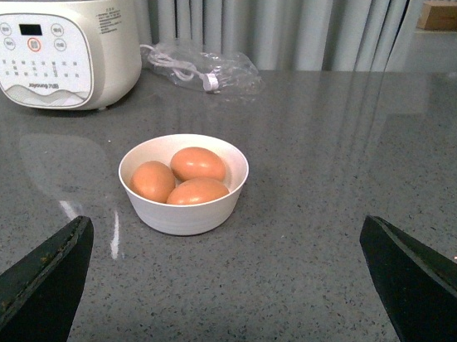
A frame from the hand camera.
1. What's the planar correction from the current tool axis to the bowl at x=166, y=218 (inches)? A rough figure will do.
1 inch left and 4 inches down
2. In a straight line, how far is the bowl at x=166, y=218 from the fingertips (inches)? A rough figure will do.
7 inches
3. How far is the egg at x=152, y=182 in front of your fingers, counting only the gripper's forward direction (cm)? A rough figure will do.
16 centimetres
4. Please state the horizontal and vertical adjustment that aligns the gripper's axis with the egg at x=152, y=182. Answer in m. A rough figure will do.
0.05 metres left / 0.10 metres down
